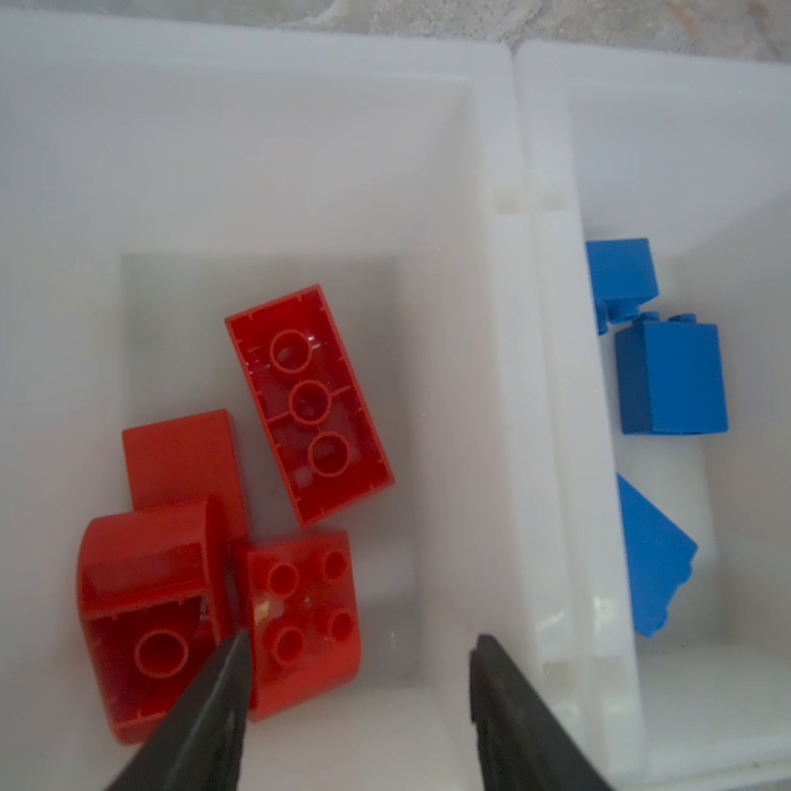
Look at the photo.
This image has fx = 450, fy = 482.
Input: A hand reaching in from which edge of the photo is less likely to knock the blue brick at (622, 267), left or right?
Output: left
Input: For the longest reach from an image edge to the blue lego at (666, 352), should the arm enter from the left or right edge?
Output: left
Input: If the blue lego at (666, 352) were knocked straight sideways toward the closer of the photo's left and right edges, which edge would it head for, left or right?
Output: right
